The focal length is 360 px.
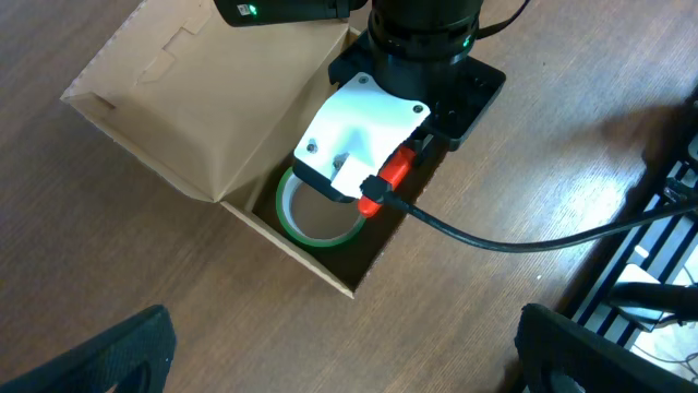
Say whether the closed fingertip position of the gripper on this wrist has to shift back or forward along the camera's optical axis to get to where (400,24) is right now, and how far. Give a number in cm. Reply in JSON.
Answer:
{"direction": "forward", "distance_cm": 7.6}

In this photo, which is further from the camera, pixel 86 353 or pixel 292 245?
pixel 292 245

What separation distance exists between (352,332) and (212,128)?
23.8cm

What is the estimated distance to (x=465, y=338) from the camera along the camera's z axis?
1.180ft

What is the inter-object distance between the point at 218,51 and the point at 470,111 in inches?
8.75

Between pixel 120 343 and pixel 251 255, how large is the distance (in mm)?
310

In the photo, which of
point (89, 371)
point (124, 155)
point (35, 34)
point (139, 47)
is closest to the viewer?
point (89, 371)

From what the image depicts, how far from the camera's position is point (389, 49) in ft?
0.611

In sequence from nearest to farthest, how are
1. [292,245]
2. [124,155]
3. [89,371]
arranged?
[89,371]
[292,245]
[124,155]

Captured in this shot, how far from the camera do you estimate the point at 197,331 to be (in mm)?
364

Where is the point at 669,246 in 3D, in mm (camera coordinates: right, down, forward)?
(324, 49, 355)

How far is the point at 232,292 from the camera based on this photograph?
370mm

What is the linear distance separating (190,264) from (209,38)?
0.742ft

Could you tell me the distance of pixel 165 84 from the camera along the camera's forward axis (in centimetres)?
29.9

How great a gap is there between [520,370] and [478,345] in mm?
48

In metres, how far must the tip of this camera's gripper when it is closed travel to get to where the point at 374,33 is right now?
0.154

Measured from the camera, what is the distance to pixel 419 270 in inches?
14.65

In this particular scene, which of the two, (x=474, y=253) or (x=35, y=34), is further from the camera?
(x=35, y=34)

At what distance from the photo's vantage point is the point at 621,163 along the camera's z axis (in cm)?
39.0

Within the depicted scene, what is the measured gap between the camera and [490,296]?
0.367 meters

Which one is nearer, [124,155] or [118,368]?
[118,368]

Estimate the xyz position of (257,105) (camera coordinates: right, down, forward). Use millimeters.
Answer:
(-77, -77, 298)

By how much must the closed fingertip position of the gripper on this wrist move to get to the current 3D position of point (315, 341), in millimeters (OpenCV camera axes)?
(-34, 113, 266)

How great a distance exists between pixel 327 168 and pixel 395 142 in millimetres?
42

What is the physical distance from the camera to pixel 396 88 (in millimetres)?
208

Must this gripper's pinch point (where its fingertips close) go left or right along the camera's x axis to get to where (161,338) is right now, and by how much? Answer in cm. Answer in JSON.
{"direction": "left", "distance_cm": 4.7}

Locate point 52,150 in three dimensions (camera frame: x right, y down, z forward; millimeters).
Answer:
(-338, -54, 399)
